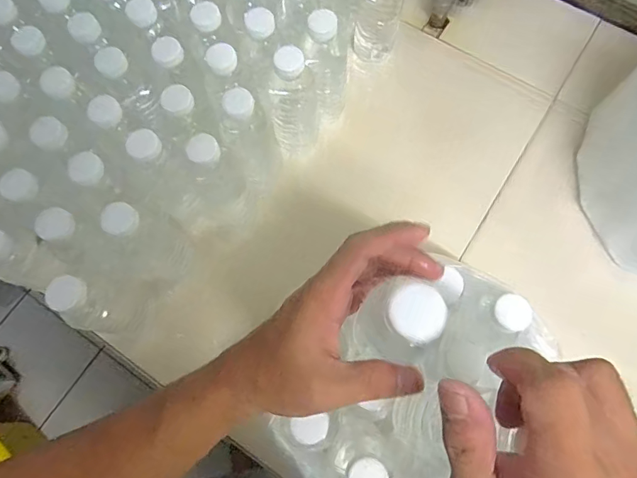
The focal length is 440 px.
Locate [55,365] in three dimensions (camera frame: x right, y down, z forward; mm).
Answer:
(-879, 419, 1466)

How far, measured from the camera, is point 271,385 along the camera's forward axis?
266 millimetres

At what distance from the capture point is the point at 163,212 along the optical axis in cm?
53.2

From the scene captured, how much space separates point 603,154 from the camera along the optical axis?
1.759 feet

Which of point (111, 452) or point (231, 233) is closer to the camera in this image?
point (111, 452)

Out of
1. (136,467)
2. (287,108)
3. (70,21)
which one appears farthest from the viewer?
(287,108)

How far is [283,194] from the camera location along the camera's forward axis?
0.609 metres

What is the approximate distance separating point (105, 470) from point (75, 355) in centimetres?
145.6

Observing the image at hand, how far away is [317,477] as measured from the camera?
388 mm

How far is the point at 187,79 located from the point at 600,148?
1.682ft

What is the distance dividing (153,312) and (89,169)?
0.213m

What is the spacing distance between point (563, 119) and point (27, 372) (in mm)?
1626

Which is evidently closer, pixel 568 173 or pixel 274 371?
pixel 274 371

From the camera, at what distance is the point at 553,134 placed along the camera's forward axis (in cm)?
60.1

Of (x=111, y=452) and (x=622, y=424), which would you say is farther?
(x=111, y=452)

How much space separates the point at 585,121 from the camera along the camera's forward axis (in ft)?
1.977

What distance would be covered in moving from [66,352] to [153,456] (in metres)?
1.469

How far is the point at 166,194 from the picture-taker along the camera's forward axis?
20.66 inches

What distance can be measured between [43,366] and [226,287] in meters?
1.211

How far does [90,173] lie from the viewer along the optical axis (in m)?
0.415

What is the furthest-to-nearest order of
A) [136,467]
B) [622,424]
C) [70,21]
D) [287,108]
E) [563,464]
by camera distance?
1. [287,108]
2. [70,21]
3. [136,467]
4. [622,424]
5. [563,464]

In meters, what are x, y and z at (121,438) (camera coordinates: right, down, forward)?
(-0.121, 0.122, 0.271)

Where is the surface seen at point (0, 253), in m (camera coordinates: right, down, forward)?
(-0.292, 0.013, 0.400)
